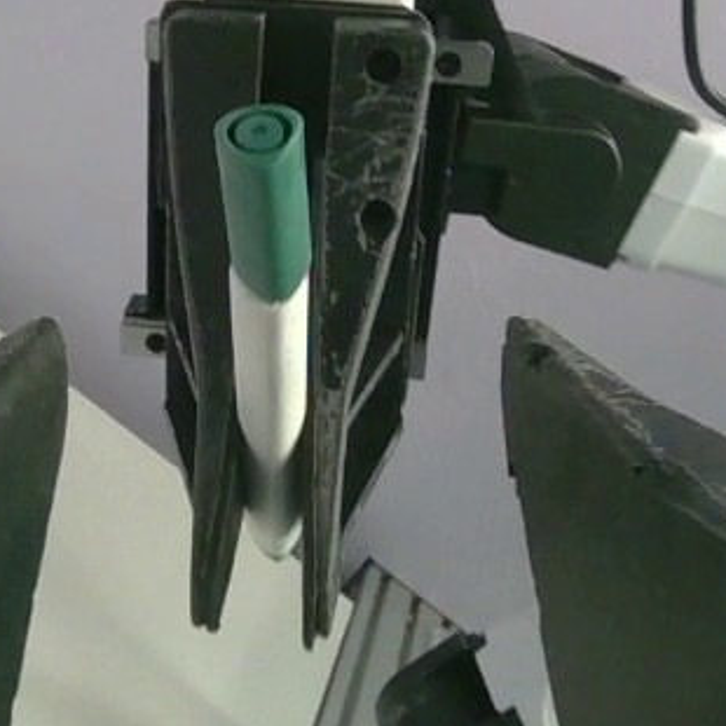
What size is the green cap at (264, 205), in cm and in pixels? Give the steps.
Physical size: about 2.8 cm
Edge pixels: (257, 105), (271, 299)
Apparent size = sqrt((271 - 257)^2 + (299 - 105)^2) = 195 px
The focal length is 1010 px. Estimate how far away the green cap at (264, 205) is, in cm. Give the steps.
Distance from the camera = focal length * physical size / apparent size = 1010 * 2.8 / 195 = 14.5 cm
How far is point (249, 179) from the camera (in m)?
0.132
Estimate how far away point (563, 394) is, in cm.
11.5
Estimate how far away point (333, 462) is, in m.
0.191
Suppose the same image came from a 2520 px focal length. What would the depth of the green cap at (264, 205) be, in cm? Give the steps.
Distance from the camera = focal length * physical size / apparent size = 2520 * 2.8 / 195 = 36.2 cm
